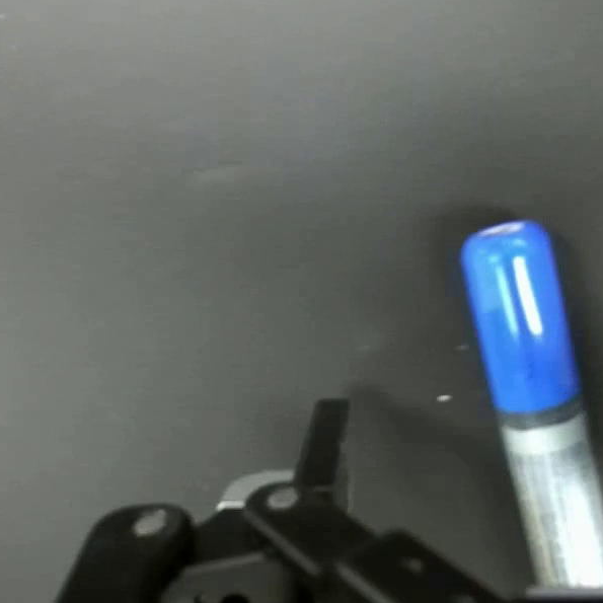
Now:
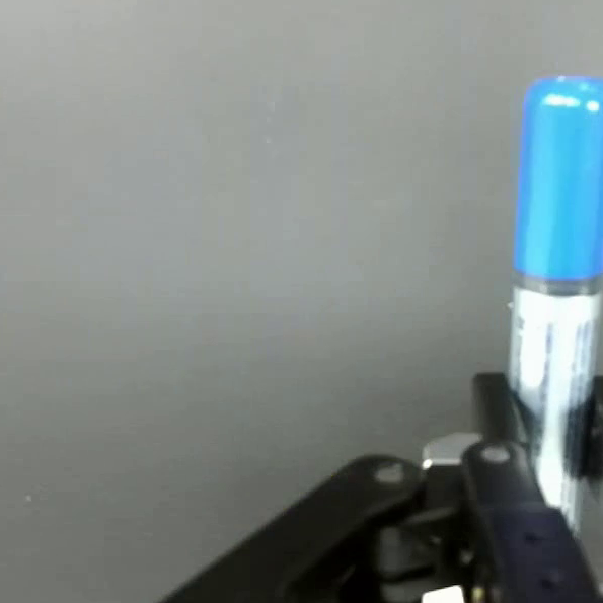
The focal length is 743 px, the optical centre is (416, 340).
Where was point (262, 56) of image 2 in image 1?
out of view
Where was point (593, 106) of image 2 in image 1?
moved
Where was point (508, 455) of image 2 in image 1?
on the gripper
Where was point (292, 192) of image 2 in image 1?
[42, 130]
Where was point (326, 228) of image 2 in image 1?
[109, 210]
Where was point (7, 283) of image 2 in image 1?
out of view
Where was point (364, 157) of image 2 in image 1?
[180, 80]
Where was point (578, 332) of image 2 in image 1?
moved
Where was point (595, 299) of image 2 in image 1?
moved
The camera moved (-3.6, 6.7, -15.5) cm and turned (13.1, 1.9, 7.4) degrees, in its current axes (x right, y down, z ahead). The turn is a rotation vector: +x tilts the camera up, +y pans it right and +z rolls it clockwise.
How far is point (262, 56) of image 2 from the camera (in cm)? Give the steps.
In image 1: out of view, so can't triangulate
Estimated depth ≈ 31.2 cm
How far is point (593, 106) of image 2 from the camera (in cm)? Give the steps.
In image 1: it moved, so can't triangulate
Estimated depth ≈ 13.3 cm
